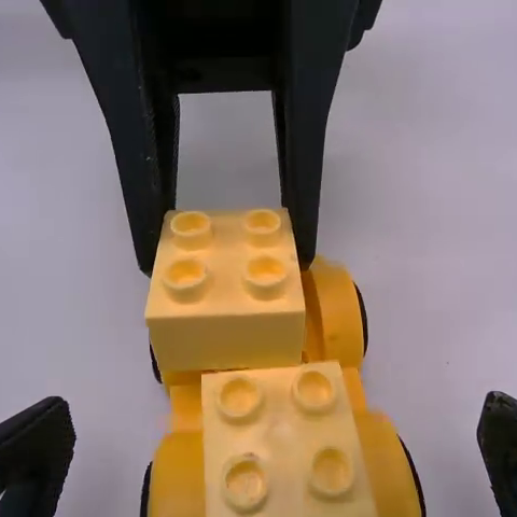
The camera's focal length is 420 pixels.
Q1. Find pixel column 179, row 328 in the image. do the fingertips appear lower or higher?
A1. lower

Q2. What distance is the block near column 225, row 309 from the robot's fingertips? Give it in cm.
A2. ~2.9cm

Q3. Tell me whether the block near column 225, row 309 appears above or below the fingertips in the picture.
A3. above

